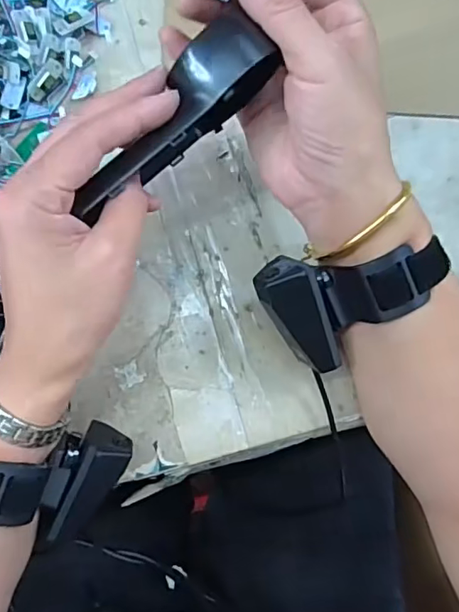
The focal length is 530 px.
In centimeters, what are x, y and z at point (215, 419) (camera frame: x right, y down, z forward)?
(-1.0, 7.5, 35.5)

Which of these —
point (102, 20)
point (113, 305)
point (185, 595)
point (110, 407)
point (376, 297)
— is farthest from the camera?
point (185, 595)

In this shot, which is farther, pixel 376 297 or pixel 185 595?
pixel 185 595

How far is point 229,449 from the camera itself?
1.162ft

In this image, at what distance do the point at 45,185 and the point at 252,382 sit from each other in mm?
194

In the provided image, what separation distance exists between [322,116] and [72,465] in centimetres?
22.6

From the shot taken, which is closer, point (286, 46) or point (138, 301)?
point (286, 46)

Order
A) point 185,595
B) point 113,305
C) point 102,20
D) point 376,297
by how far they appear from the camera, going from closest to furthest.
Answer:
1. point 113,305
2. point 376,297
3. point 102,20
4. point 185,595

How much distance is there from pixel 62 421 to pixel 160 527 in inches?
11.44

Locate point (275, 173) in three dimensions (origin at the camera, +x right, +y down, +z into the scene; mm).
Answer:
(24, -73, 299)

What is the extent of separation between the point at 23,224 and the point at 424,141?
302 millimetres

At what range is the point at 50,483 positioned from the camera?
11.48 inches

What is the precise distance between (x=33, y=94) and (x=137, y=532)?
1.281ft

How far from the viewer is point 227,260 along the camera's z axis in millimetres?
371

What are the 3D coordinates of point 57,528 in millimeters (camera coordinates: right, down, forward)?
(-100, 129, 303)

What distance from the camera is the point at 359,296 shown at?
0.992 feet

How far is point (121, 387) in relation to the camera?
13.79 inches

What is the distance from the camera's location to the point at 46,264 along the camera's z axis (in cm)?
23.2

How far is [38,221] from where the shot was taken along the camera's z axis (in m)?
0.228

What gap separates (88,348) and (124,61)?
246 mm

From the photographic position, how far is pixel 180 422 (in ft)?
1.155

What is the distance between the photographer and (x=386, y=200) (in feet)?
0.918
